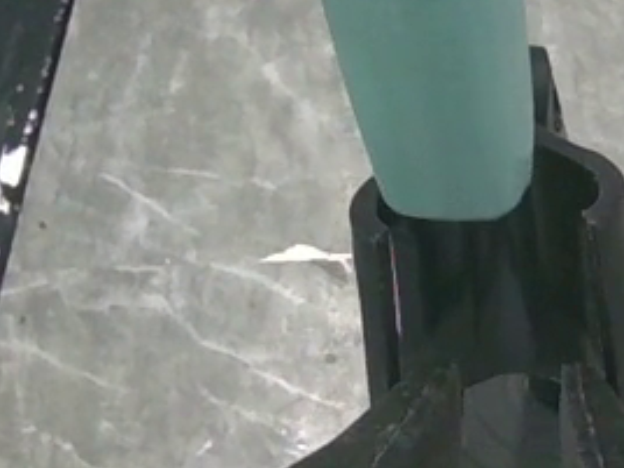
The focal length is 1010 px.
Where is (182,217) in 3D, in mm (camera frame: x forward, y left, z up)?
(402, 46, 6)

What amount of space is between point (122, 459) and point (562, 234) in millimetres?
250

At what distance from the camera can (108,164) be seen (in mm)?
424

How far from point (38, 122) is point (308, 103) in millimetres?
113

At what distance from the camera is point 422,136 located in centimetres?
12.1

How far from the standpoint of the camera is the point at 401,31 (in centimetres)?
11.0

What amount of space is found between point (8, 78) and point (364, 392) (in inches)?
8.44

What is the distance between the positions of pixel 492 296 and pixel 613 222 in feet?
0.070

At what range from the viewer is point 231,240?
392 millimetres

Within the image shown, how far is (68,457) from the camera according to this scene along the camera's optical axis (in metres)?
0.370

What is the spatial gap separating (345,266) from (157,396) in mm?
79

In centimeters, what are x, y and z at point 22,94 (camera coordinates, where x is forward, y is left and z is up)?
(45.2, 11.5, 5.7)

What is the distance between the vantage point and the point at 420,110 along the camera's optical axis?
11.8 centimetres

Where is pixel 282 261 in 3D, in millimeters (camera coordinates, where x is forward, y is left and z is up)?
(381, 9, -10)

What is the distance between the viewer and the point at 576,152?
0.144 metres

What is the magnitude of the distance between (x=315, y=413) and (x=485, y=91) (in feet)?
0.809

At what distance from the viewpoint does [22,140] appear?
441 millimetres

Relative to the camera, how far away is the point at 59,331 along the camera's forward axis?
1.297 ft
